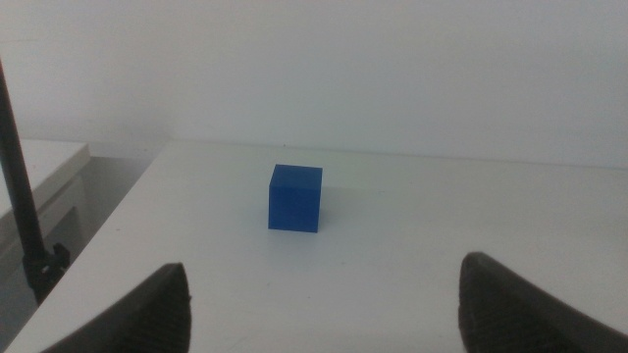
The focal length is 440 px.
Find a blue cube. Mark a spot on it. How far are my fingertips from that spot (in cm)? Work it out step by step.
Where the fingertips would meet: at (328, 292), depth ≈ 11.9 cm
Blue cube: at (295, 197), depth ≈ 44.0 cm
Forward = object depth - fingertip depth = 44.0 - 11.9 = 32.1 cm
Right of the fingertips ≈ -2.1 cm
Down from the fingertips ≈ -1.0 cm
Distance = √(forward² + right² + down²) = √(32.1² + (-2.1)² + (-1.0)²) = 32.2 cm
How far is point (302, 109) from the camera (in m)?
0.62
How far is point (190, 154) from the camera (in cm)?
61.7
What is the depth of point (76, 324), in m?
0.33
